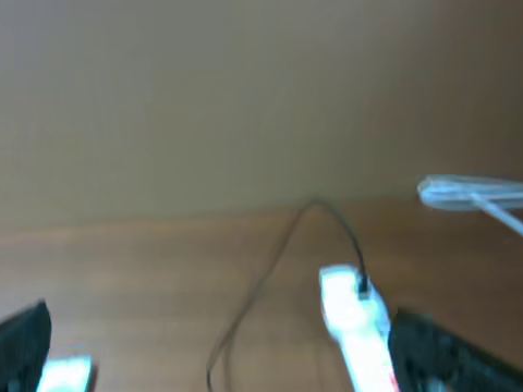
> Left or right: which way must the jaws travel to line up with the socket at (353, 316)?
right
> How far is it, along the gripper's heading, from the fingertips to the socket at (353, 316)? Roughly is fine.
around 24 cm
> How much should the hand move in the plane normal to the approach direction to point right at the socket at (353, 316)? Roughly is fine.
15 cm to the right, 22 cm down
